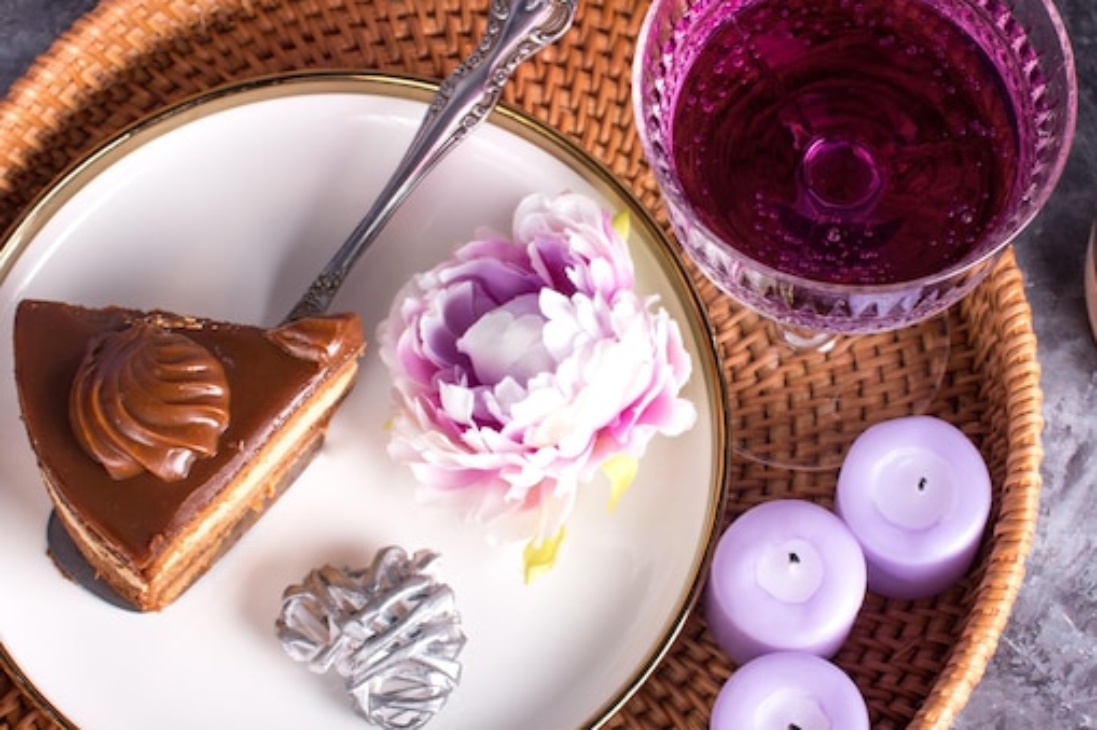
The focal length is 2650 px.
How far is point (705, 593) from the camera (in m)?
0.771
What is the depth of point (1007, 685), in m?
0.841
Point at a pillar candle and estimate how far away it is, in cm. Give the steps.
Pixel: (914, 504)
Opposite edges: (910, 418), (919, 597)
Size in the image = √((919 - 910)² + (597 - 418)²) = 179 px
Actual size ≈ 5.2 cm
Distance from the camera = focal length × actual size / size in the image = 2650 × 5.2 / 179 = 77.0 cm
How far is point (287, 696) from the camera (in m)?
0.749
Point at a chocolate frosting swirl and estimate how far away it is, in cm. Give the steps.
Pixel: (149, 401)
Opposite edges: (72, 384), (227, 423)
Size in the image = √((227 - 72)² + (423 - 384)²) = 160 px
Actual size ≈ 4.3 cm
Distance from the camera = focal length × actual size / size in the image = 2650 × 4.3 / 160 = 71.2 cm
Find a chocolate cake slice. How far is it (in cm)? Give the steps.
Pixel: (171, 429)
Opposite edges: (42, 468), (352, 373)
Size in the image = √((352 - 42)² + (468 - 373)²) = 324 px
Actual size ≈ 8.9 cm
Distance from the camera = focal length × actual size / size in the image = 2650 × 8.9 / 324 = 72.8 cm
